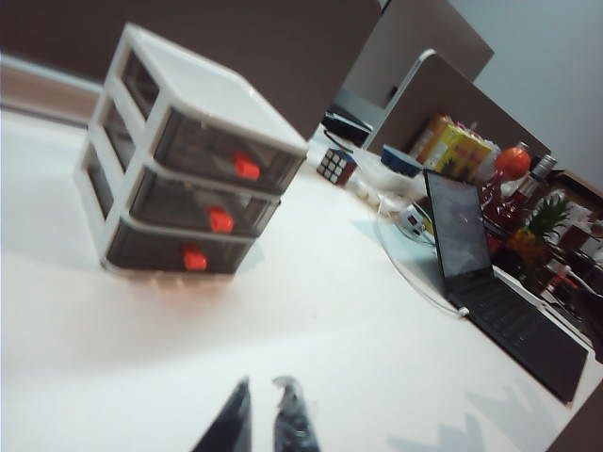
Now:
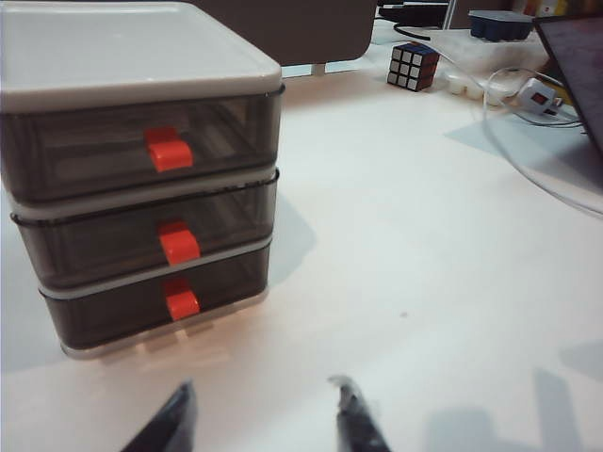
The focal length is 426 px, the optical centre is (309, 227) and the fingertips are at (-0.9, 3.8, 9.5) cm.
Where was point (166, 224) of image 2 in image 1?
[213, 206]
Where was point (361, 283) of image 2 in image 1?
[291, 291]
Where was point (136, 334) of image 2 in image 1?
[156, 271]
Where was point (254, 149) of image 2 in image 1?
[273, 182]
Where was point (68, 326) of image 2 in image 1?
[118, 249]
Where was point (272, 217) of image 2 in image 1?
[264, 226]
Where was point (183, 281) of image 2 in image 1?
[197, 247]
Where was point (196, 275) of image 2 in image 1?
[204, 246]
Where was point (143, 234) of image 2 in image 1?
[192, 207]
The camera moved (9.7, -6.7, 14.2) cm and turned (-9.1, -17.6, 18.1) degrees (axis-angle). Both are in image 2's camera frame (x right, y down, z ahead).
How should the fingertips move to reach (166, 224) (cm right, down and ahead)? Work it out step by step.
Same point in image 1: (213, 206)
Lens distortion: small
With the camera's turn undone = (213, 206) rotated by (9.1, 17.6, -18.1) degrees = (331, 149)
Disparity in x = 331 − 166 = 165 px
Pixels from centre = 331 − 309 = 22 px
Depth = (focal length × move right − pixels from centre × move ahead) / disparity = (426 × 9.7 − 22 × 14.2) / 165 = (4132.2 − 312.4) / 165 = 3819.8 / 165 = 23.2 cm
Right of the camera = (x − centre x) × depth / focal length = (166 − 309) × 23.2 / 426 = -7.8 cm
Down from the camera = (y − centre y) × depth / focal length = (224 − 227) × 23.2 / 426 = -0.2 cm
From the fingertips = (right, down, depth) − fingertips = (-7.8, -0.2, 23.2) − (-0.9, 3.8, 9.5) = (-6.9, -4.0, 13.7) cm
Would the fingertips close on that exact spot? no
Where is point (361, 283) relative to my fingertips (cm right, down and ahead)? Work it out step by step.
Same point in image 1: (291, 291)
Lens distortion: small
With the camera's turn undone = (291, 291) rotated by (9.1, 17.6, -18.1) degrees = (433, 206)
Disparity in y = 206 − 283 = -77 px
Pixels from centre = 206 − 227 = -21 px
Depth = (focal length × move down − pixels from centre × move ahead) / disparity = (426 × (-6.7) − (-21) × 14.2) / (-77) = (-2854.2 − (-298.2)) / (-77) = -2556 / (-77) = 33.2 cm
Right of the camera = (x − centre x) × depth / focal length = (361 − 309) × 33.2 / 426 = 4.1 cm
Down from the camera = (y − centre y) × depth / focal length = (283 − 227) × 33.2 / 426 = 4.4 cm
From the fingertips = (right, down, depth) − fingertips = (4.1, 4.4, 33.2) − (-0.9, 3.8, 9.5) = (5.0, 0.6, 23.7) cm
Would the fingertips close on that exact spot? no
